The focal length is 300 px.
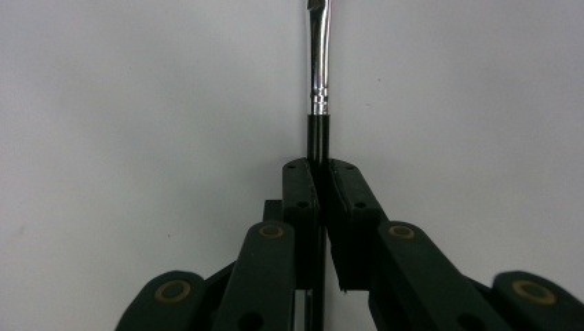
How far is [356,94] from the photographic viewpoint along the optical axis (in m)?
0.107

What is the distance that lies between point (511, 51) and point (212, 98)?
0.355 ft

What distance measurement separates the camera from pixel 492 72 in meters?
0.107

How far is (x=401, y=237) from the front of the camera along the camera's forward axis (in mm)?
67

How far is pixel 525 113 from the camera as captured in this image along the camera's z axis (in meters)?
0.110

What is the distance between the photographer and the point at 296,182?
0.272 feet

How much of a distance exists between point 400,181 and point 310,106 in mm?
44

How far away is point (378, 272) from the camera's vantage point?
7.0 centimetres

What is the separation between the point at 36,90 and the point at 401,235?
0.124m

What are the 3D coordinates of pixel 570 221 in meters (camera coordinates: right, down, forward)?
(0.112, 0.022, 0.118)

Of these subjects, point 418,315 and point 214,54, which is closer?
point 418,315

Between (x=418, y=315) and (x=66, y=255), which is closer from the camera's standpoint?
(x=418, y=315)

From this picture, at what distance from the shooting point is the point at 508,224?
0.385 ft

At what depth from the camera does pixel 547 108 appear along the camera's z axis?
11.1 cm

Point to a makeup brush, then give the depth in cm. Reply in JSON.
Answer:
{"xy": [317, 76], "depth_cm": 10.3}

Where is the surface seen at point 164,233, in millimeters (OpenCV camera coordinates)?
(-47, 25, 111)

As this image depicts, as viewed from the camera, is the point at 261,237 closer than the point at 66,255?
Yes

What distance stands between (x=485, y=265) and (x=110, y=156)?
0.491 feet
